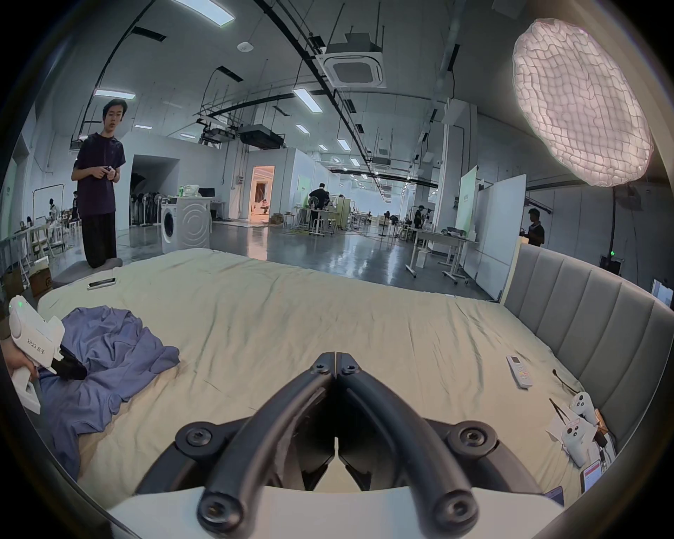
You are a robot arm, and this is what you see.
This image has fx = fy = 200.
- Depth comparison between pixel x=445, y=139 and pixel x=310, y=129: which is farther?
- Probably pixel x=310, y=129.
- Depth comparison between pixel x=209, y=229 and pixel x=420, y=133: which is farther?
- Probably pixel x=420, y=133.
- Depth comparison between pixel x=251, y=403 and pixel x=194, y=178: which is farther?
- Probably pixel x=194, y=178.
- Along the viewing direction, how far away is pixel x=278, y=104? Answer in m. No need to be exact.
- It's roughly 5.3 metres from the lens.
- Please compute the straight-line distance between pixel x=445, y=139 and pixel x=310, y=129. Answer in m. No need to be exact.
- Looks like 4.8 metres.
